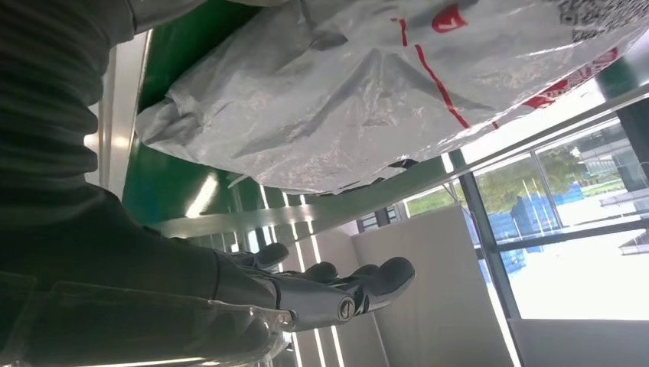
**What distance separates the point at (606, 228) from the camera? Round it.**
264 centimetres from the camera.

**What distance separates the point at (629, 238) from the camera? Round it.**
255 centimetres from the camera.

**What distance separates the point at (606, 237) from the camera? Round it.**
266 centimetres from the camera.

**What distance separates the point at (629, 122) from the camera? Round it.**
245 centimetres from the camera.

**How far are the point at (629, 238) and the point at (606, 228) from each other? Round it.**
Close to 15 centimetres.

